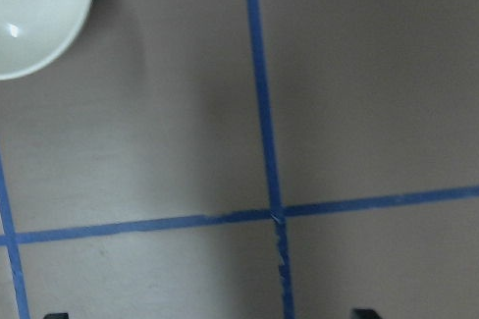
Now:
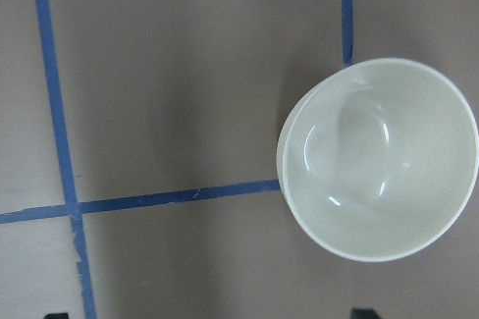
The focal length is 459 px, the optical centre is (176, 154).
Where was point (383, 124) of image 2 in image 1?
out of view
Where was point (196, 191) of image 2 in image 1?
[401, 198]
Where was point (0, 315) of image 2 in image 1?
[202, 313]
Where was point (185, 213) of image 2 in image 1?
[387, 219]
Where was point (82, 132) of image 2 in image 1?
[291, 139]
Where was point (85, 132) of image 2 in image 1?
[294, 139]
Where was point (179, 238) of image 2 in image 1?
[380, 244]
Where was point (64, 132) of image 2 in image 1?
[273, 138]
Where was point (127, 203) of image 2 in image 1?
[330, 208]
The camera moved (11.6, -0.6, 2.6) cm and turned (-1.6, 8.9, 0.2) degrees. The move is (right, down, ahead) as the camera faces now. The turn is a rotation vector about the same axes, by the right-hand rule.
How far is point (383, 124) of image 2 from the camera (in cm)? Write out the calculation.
Match in image 1: out of view, so can't triangulate
Depth by eye: about 40.5 cm
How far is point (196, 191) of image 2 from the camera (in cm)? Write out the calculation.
Match in image 1: (401, 198)
Lens distortion: small
With the camera's turn undone = (401, 198) rotated by (1.6, -8.9, -0.2) degrees = (318, 182)
Disparity in x = 318 - 196 = 122 px
Pixels from centre = 318 - 176 = 142 px
Depth = (focal length * move right - pixels from centre * move ahead) / disparity = (459 * 11.6 - 142 * 2.6) / 122 = (5324.4 - 369.2) / 122 = 4955.2 / 122 = 40.6 cm
